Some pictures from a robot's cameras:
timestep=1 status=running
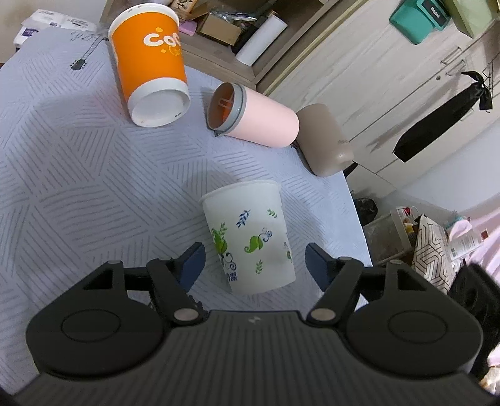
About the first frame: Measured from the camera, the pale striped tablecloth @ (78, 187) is 14 cm away.
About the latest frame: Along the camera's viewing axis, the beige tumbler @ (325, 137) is 33 cm out.
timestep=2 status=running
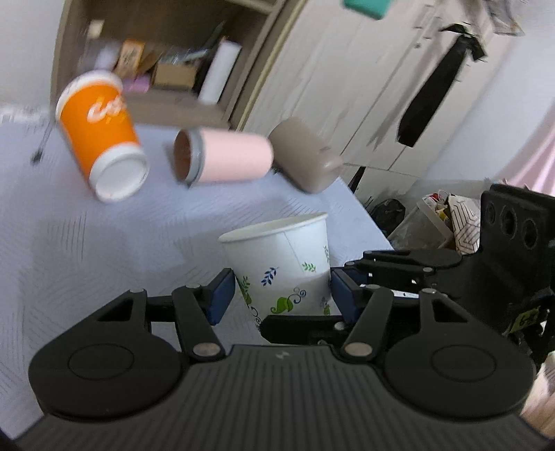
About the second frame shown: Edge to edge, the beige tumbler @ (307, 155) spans 8 cm.
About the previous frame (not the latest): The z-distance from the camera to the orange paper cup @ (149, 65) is 17 cm.
